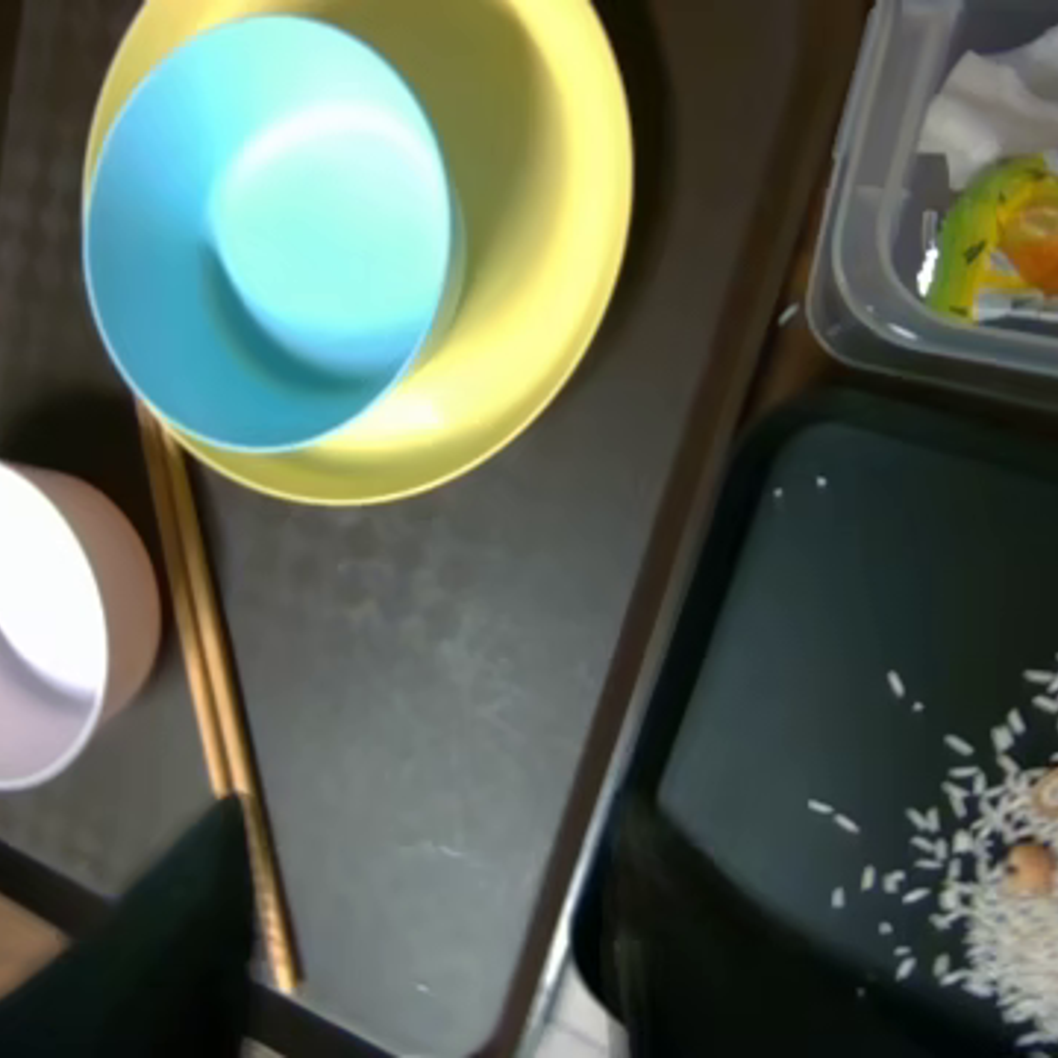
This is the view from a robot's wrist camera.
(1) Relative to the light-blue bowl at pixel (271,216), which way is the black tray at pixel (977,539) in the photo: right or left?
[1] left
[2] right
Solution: 2
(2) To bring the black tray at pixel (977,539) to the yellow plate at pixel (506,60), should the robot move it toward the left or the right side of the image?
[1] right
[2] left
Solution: 2
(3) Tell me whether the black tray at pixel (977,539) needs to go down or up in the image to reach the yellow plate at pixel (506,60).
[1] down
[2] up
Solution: 2
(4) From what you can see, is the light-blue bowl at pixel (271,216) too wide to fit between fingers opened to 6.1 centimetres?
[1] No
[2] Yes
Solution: 2
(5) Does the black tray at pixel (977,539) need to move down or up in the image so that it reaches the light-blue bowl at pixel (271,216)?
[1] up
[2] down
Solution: 1
